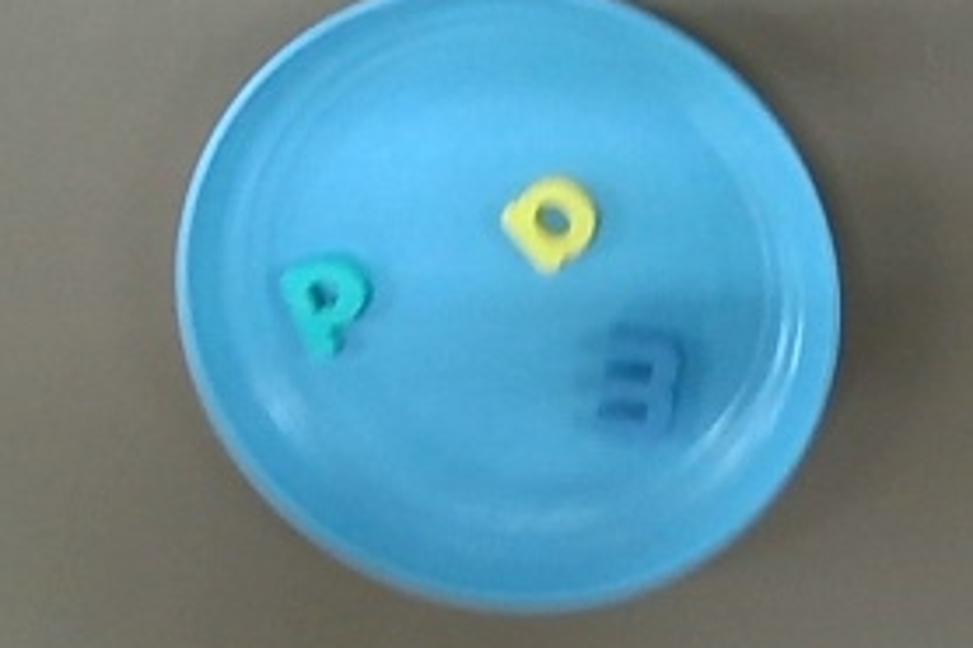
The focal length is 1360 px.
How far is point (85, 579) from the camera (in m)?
0.467
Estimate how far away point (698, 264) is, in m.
0.413
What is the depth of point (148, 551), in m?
0.462
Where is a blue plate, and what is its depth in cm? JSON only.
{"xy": [498, 429], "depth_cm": 43.4}
